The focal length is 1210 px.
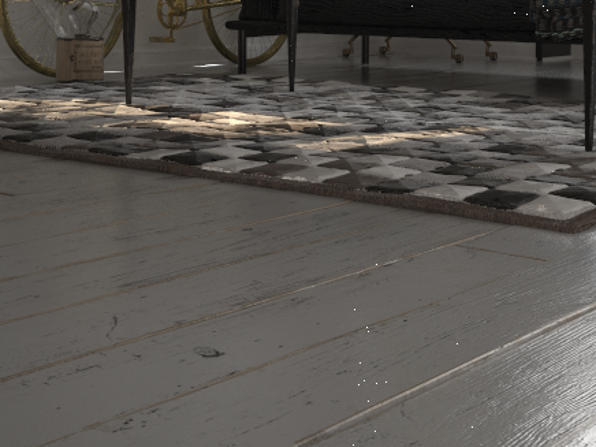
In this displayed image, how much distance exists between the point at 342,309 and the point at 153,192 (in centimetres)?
83

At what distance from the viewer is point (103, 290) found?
148 centimetres

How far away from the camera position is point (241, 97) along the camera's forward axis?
3.63m

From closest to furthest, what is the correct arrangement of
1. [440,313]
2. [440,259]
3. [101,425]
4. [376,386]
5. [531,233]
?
[101,425] → [376,386] → [440,313] → [440,259] → [531,233]

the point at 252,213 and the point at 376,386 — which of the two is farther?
the point at 252,213

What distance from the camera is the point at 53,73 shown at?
4534 millimetres

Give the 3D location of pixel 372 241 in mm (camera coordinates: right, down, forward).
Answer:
(107, 25, 1745)

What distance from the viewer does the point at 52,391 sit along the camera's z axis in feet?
3.72

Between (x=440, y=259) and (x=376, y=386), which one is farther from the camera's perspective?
(x=440, y=259)

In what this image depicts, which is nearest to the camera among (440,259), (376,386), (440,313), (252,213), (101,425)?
(101,425)

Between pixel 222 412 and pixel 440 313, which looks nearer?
pixel 222 412

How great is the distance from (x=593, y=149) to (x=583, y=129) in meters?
0.42

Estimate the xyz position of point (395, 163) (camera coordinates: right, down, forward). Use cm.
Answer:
(19, -11, 231)

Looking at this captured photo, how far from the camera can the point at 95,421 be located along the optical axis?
1055 mm

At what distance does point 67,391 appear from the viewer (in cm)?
113

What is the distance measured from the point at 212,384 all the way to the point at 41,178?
1.25 meters

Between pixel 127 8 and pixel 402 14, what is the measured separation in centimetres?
124

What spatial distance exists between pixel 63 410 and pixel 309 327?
32cm

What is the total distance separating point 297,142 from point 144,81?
1.65 meters

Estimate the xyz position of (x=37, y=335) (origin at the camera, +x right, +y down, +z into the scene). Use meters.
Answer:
(-0.27, 0.11, 1.30)

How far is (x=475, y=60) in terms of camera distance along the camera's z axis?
5780 millimetres

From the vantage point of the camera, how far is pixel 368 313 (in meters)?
1.37

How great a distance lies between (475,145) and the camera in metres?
2.59
